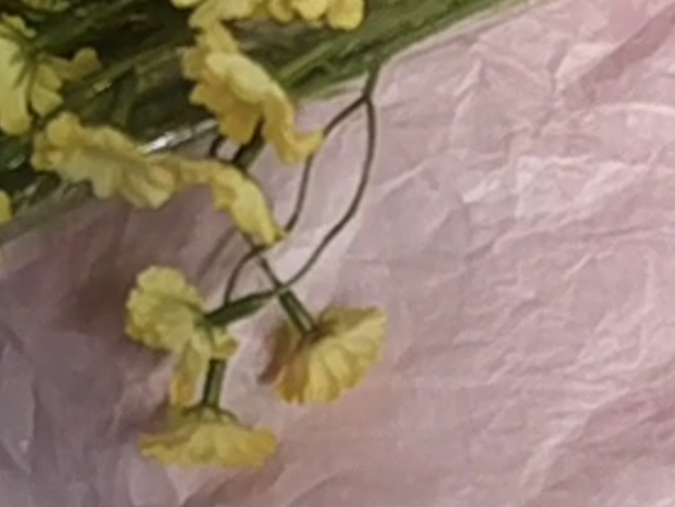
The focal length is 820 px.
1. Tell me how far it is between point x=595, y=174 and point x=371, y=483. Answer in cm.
7.3cm
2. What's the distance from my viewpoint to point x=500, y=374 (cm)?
14.4cm
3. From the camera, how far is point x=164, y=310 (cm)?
11.9cm
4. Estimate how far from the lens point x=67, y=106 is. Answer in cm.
10.9cm
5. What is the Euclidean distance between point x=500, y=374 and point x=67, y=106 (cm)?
8.7cm
